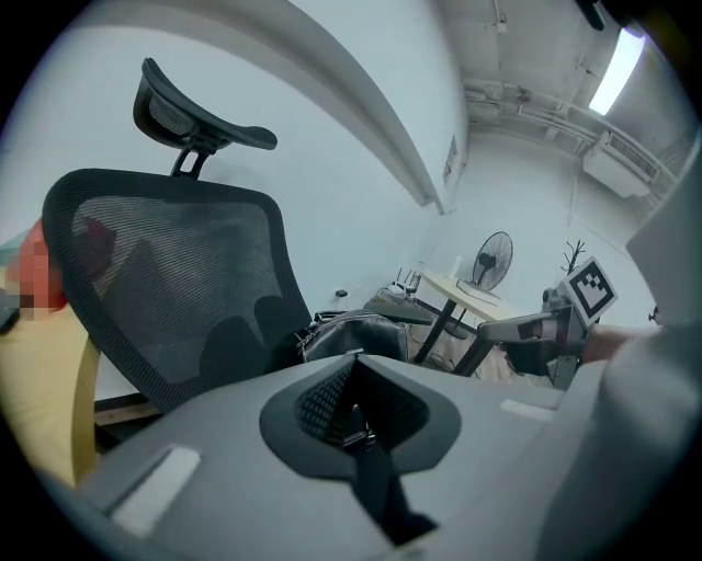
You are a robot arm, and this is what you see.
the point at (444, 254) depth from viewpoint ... 2.1 m.
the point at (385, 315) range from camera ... 0.5 m.
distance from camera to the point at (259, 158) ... 0.4 m.
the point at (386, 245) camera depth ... 1.3 m.
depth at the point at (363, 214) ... 0.9 m.
